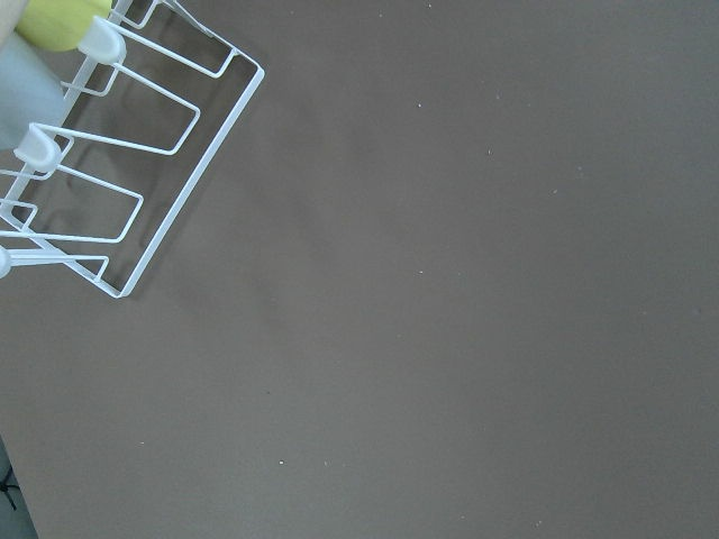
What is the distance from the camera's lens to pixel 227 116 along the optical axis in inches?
17.18

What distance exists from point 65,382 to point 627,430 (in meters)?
0.48

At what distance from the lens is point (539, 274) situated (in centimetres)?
41.5

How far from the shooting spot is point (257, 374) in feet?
1.47

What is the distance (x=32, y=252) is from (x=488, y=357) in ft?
1.26

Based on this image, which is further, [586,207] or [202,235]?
[202,235]

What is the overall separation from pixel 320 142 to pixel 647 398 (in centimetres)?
33.2

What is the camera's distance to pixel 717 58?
1.280 feet

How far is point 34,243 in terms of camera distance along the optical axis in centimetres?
46.9

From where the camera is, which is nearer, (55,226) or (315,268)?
(315,268)

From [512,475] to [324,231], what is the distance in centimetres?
25.3

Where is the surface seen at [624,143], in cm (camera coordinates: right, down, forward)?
(20.3, -10.0, 40.2)

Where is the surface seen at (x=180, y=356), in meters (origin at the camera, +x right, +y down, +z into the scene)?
(-0.156, 0.073, 0.454)

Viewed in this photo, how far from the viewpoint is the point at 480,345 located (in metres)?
0.42

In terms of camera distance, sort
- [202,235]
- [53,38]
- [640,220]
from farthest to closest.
[202,235], [640,220], [53,38]

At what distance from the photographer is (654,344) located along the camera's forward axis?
409mm

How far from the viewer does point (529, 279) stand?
1.366 feet

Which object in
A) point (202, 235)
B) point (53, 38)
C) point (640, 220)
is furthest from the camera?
point (202, 235)

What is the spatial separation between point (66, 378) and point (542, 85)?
0.47 m

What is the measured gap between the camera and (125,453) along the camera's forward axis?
0.47 metres

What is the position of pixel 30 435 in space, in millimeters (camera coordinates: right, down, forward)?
(-301, 149, 476)

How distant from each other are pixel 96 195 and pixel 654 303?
0.47 meters
